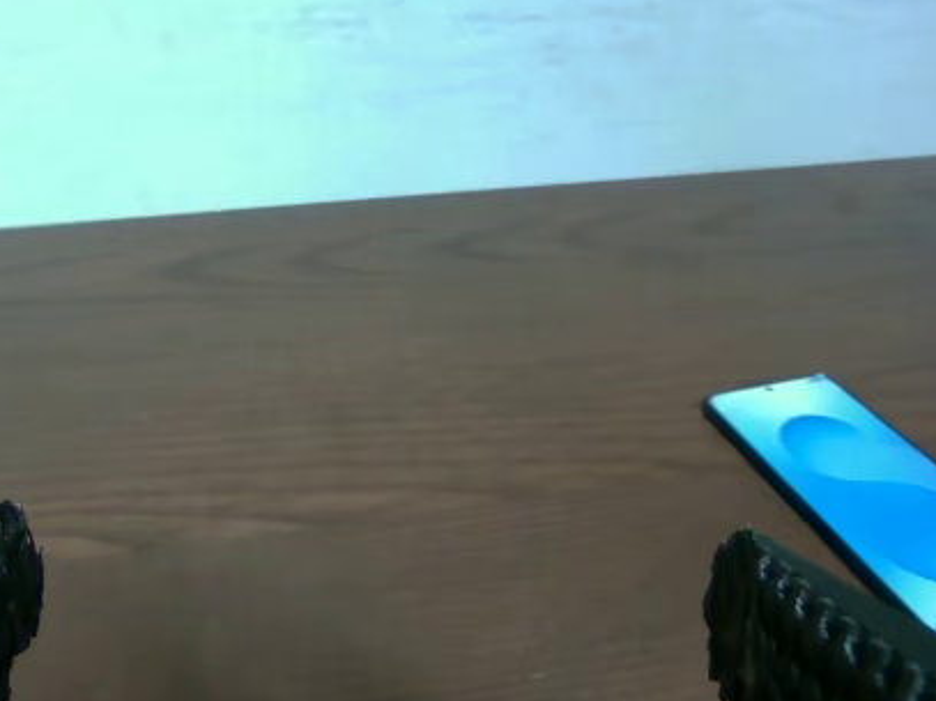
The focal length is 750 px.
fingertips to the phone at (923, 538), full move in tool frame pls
8.8 inches to the right, 5.6 inches down, 6.2 inches forward
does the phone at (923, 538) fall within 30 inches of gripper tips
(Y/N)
Y
